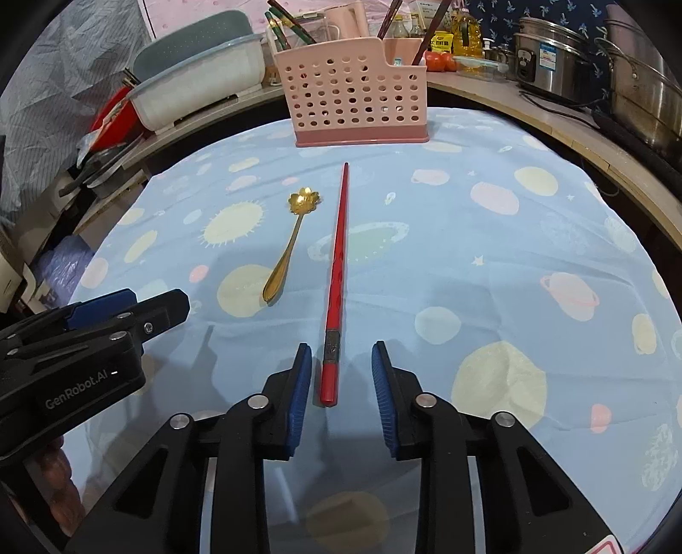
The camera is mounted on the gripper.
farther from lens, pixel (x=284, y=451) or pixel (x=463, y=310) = pixel (x=463, y=310)
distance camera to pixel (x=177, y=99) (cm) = 46.1
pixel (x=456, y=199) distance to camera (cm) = 20.2
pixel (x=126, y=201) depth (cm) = 54.9
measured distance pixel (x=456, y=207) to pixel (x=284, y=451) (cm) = 20.5
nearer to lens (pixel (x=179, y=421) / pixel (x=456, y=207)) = pixel (x=179, y=421)
